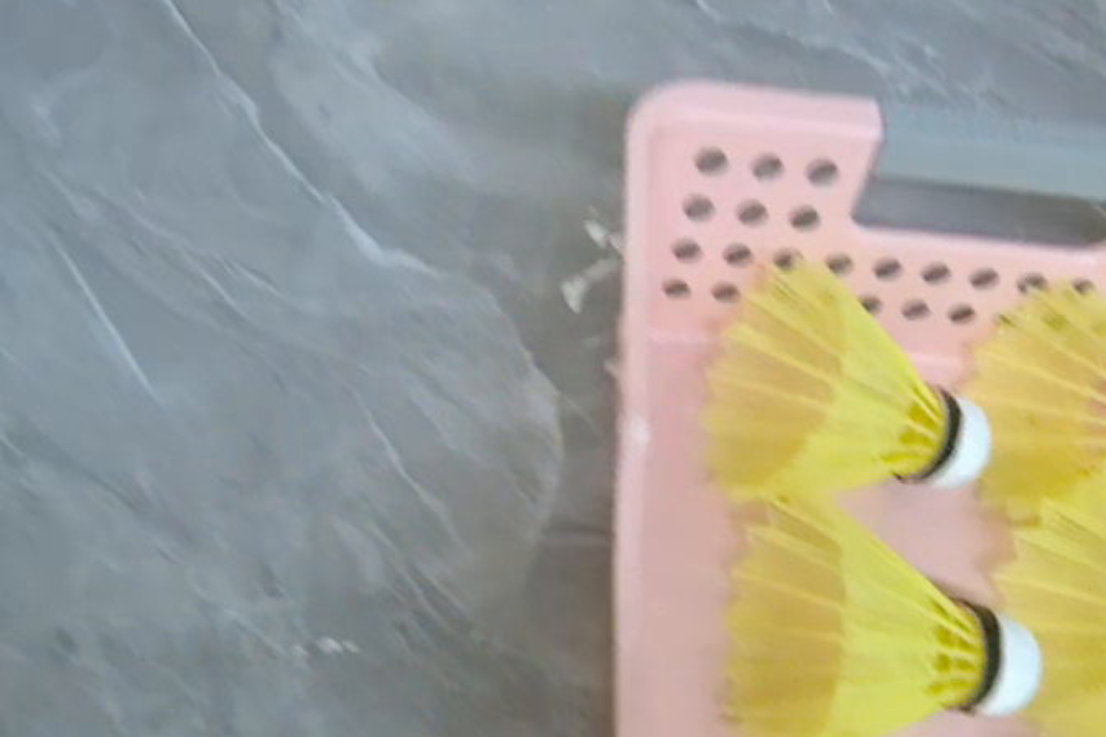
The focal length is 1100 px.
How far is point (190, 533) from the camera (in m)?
0.294
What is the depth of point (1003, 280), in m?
0.323
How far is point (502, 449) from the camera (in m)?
0.317
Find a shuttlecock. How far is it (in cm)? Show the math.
Position in the image: (830, 417)
Opposite edges: (835, 278), (853, 486)
Apparent size = √((853 - 835)² + (486 - 278)²) = 209 px
Physical size ≈ 5.2 cm
Depth = focal length × physical size / apparent size = 1100 × 5.2 / 209 = 27.4 cm
